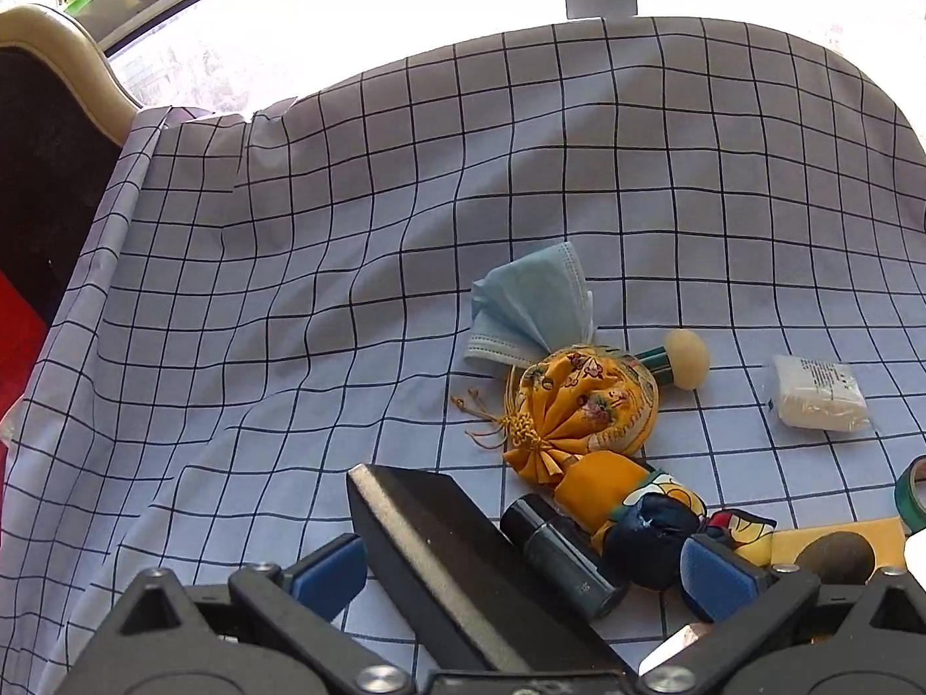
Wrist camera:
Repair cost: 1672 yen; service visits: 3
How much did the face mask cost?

I can't tell its price from the photo.

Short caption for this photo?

Gripper over assorted items on checked cloth

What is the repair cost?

1672 yen

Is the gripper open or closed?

Open

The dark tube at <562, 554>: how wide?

2.8 centimeters.

